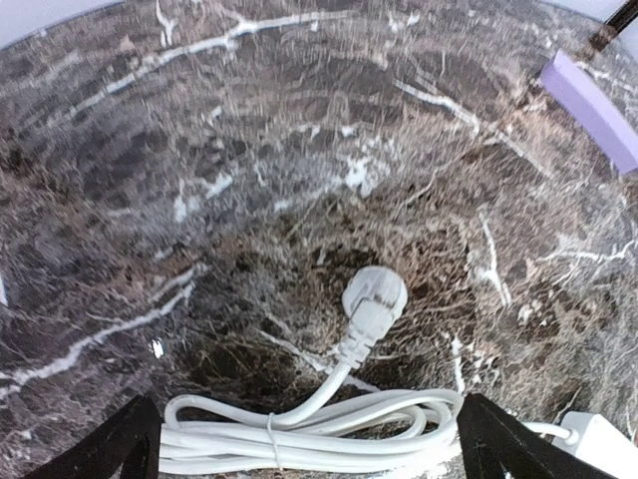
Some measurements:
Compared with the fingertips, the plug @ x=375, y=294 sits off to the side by 2.8 centimetres to the right.
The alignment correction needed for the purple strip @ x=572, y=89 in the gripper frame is 27.3 centimetres to the right and 12.6 centimetres up.
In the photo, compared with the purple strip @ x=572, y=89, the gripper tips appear lower.
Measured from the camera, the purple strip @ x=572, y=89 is 26.2 centimetres away.
